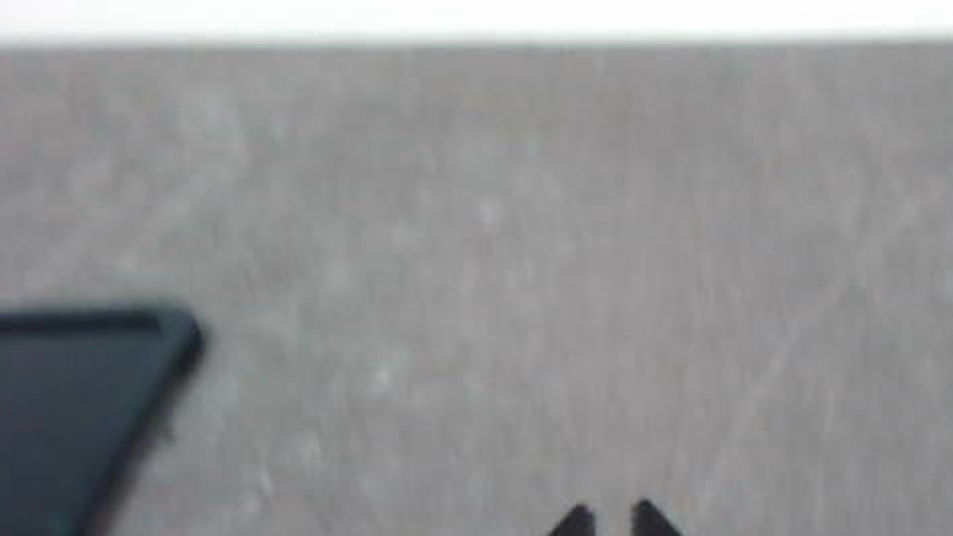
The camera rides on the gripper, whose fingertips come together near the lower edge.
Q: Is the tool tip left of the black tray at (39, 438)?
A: No
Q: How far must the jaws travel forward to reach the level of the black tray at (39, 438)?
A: 172 mm
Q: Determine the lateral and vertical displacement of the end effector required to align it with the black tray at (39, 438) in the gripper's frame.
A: Left: 195 mm, then down: 80 mm
